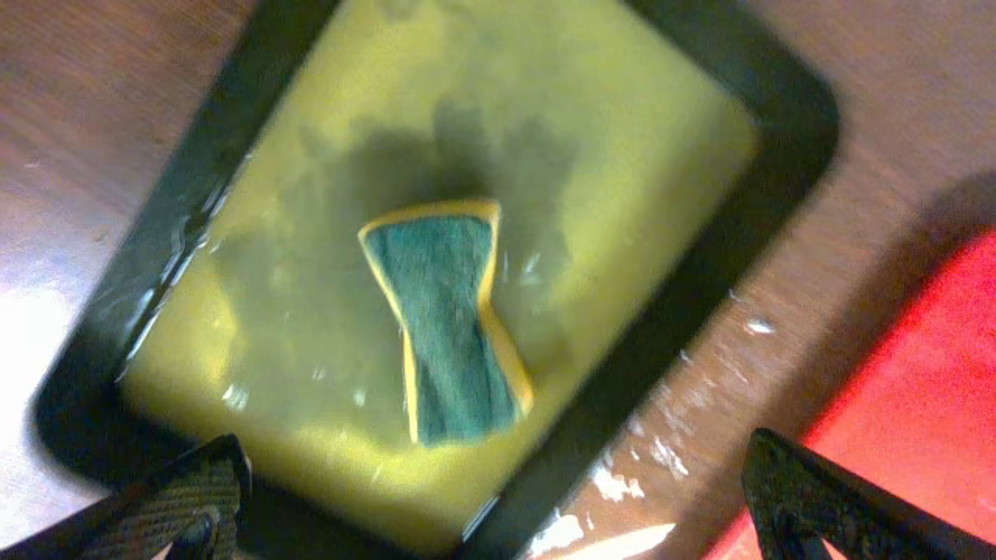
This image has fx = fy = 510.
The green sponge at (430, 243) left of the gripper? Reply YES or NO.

YES.

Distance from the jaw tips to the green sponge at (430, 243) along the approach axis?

Something like 0.097 m.

